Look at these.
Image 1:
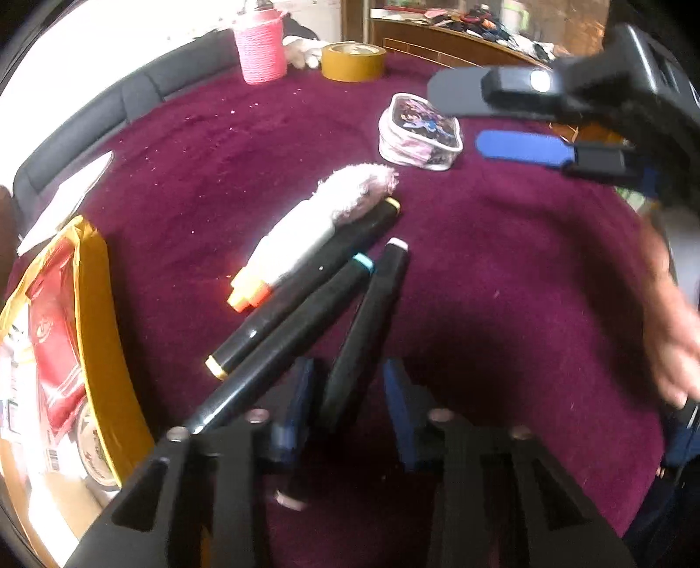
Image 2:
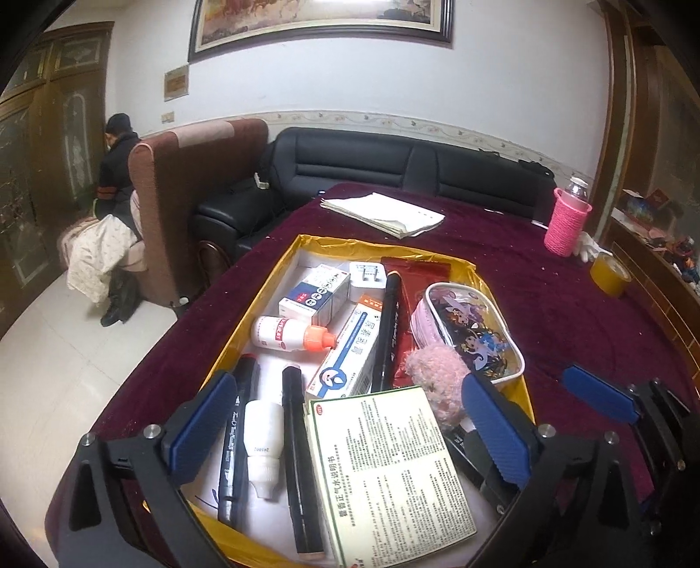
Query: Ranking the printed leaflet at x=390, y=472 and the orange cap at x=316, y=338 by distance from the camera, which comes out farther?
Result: the orange cap
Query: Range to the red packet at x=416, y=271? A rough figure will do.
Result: 12 inches
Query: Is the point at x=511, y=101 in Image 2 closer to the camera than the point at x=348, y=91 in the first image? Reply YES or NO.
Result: NO
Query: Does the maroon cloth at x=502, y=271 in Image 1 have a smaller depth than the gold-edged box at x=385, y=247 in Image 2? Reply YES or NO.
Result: YES
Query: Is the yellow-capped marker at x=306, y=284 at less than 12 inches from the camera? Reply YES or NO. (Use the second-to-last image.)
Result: YES
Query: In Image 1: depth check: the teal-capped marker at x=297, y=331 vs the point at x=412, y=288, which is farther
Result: the point at x=412, y=288
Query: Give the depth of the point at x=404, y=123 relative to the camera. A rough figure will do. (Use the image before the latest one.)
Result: 8 inches
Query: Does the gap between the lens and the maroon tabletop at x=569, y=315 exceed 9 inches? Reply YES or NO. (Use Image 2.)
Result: YES
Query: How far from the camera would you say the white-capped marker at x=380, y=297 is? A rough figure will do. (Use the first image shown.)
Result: 5 inches
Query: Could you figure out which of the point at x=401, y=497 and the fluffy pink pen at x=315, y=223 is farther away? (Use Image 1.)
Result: the fluffy pink pen at x=315, y=223
